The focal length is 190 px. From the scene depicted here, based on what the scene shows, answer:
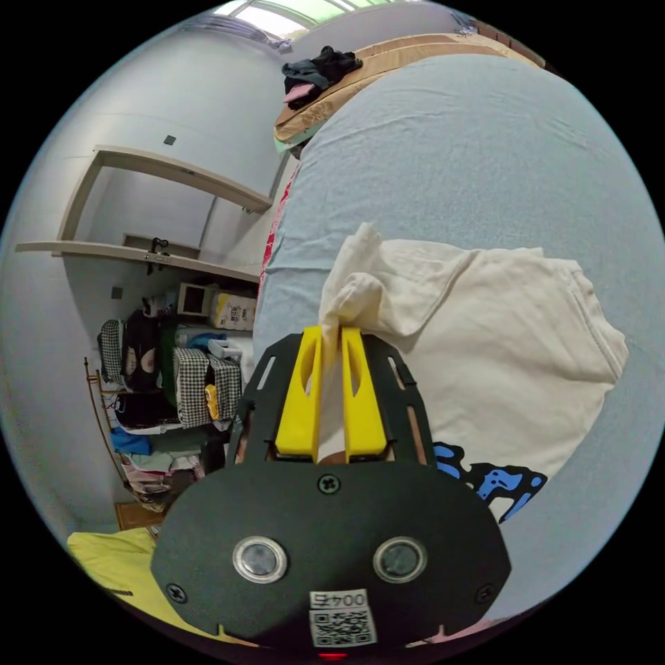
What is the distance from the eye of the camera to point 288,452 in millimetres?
60

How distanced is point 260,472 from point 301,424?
0.02 metres

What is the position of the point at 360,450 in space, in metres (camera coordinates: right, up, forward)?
(0.009, -0.038, 0.060)

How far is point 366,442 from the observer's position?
0.06m

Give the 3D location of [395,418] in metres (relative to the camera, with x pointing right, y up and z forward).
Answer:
(0.023, -0.030, 0.068)

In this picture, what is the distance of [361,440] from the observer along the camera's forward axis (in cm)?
6.2

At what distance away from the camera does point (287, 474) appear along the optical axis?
0.153ft

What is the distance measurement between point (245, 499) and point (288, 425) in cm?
3.1

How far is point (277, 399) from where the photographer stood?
75 millimetres

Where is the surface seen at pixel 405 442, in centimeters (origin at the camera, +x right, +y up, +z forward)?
(2.5, -3.7, 6.0)

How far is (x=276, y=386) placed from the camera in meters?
0.08

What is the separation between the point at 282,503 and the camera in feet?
0.13

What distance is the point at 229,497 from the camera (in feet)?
0.13

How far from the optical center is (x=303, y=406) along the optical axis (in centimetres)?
7.3

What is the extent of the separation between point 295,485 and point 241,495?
16 millimetres
